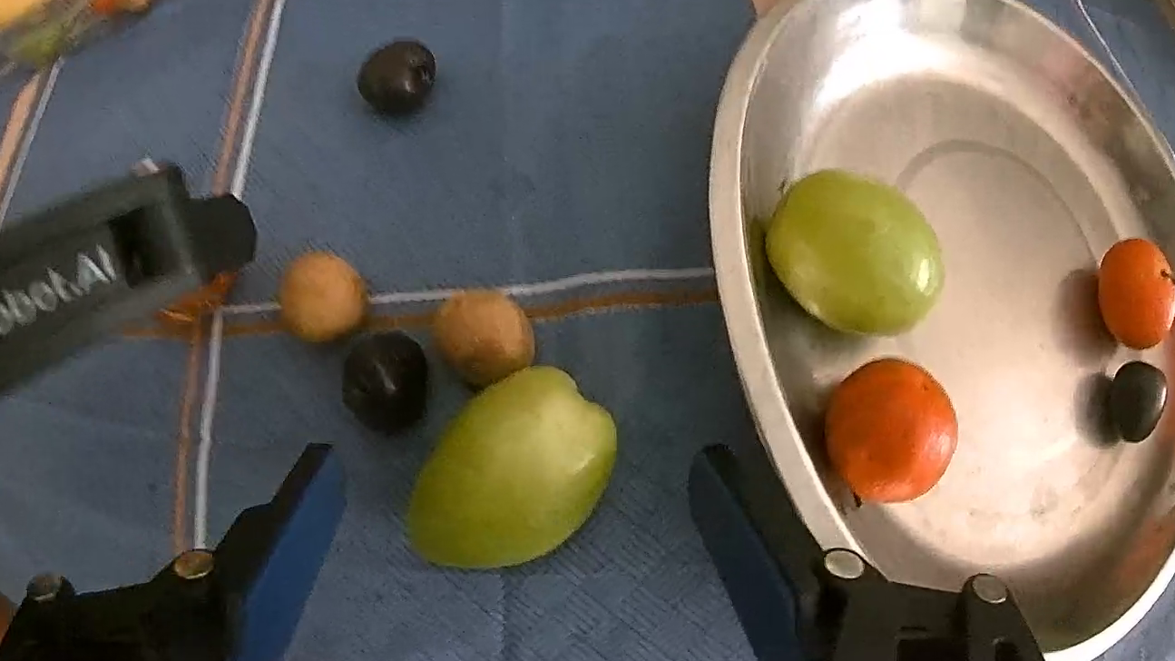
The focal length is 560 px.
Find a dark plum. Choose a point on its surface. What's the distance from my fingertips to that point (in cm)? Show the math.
Where the fingertips would meet: at (518, 458), depth ≈ 12.9 cm
Dark plum: at (386, 379), depth ≈ 13.3 cm
Ahead = object depth - fingertip depth = 13.3 - 12.9 = 0.4 cm
Right of the fingertips ≈ -3.2 cm
Down from the fingertips ≈ -1.8 cm
Total distance = sqrt(ahead^2 + right^2 + down^2) = sqrt(0.4^2 + (-3.2)^2 + (-1.8)^2) = 3.7 cm
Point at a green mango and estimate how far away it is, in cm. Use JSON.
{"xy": [514, 468], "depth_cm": 10.8}
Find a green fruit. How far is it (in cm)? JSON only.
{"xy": [854, 251], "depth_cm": 11.0}
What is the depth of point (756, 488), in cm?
8.6
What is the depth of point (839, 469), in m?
0.111
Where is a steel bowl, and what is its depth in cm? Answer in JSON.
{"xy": [734, 192], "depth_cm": 11.8}
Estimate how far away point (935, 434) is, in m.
0.097
